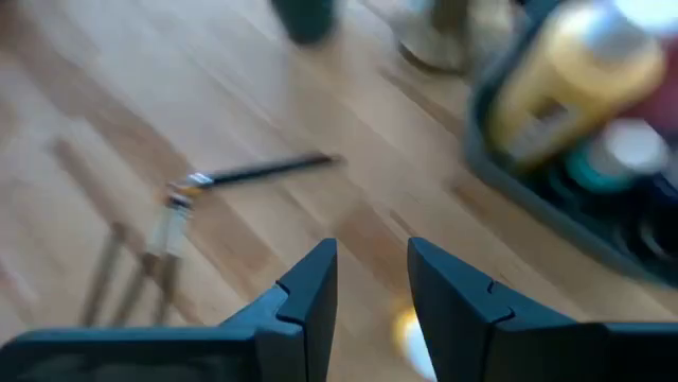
If the white cap at 629,152 were shoved to the left across the picture, would it head toward the middle or the edge?
Answer: the middle
Picture a shutter sliding down over the image from the top. Which gets covered first: the white cap at 629,152 or the yellow bottle at 589,69?
Answer: the yellow bottle
Viewing the camera frame correctly, on which side of the gripper is the yellow bottle at 589,69, left or right?
Answer: right
